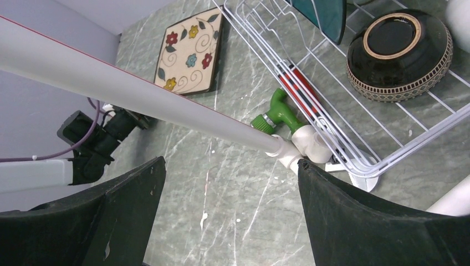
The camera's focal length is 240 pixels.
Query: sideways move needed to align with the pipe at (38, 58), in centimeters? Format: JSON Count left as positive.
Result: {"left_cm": 9.9}
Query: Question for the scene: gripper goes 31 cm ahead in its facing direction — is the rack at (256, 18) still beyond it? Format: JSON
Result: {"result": true}
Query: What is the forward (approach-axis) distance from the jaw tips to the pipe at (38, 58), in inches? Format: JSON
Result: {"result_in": 1.1}
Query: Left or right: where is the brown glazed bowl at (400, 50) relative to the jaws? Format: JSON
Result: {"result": "right"}
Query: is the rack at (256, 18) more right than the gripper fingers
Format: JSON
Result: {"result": true}
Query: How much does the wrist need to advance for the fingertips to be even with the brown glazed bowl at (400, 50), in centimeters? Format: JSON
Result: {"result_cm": 14.3}
